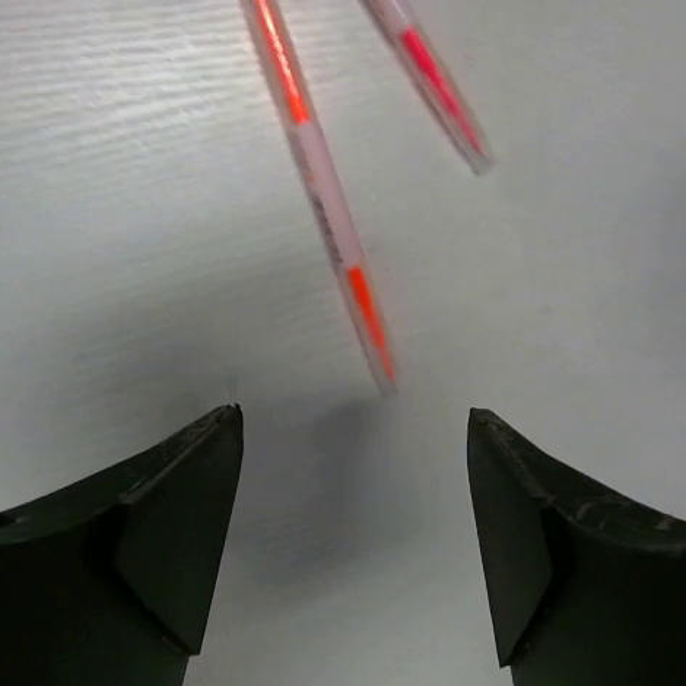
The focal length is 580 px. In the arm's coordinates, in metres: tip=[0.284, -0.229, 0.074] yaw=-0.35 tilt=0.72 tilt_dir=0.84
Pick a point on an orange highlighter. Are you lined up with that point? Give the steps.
Orange highlighter: at (264, 28)
Where the gripper would land, going straight down: (306, 367)
Gap right in the picture ≈ -0.011 m
Gap up in the picture ≈ 0.109 m
Picture right, in the arm's axes = (cos(yaw), sin(yaw)) = (cos(-0.35), sin(-0.35)) = (0.939, -0.343)
Picture up, in the arm's axes = (-sin(yaw), cos(yaw)) = (0.343, 0.939)
Move = gap right × picture right + gap up × picture up = -0.011 × (0.939, -0.343) + 0.109 × (0.343, 0.939) = (0.027, 0.106) m
Goal = tip + move = (0.284, -0.229) + (0.027, 0.106) = (0.311, -0.123) m
Length of the move = √(0.027² + 0.106²) = 0.109 m
Lined up (within 0.02 m)? 0.109 ≥ 0.02, so no
